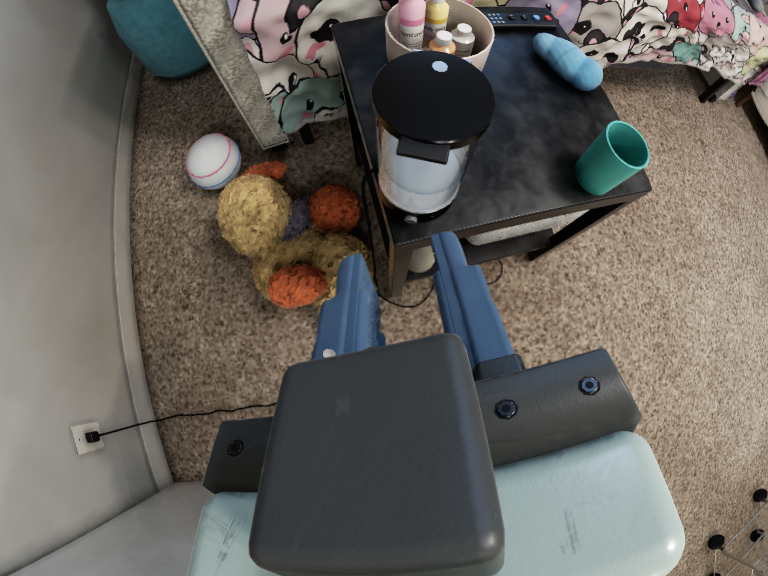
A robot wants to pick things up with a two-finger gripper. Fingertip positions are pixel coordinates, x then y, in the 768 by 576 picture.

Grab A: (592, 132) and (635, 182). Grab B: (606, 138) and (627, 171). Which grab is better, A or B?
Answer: A

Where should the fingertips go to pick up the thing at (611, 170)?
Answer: [[594, 129], [637, 180]]

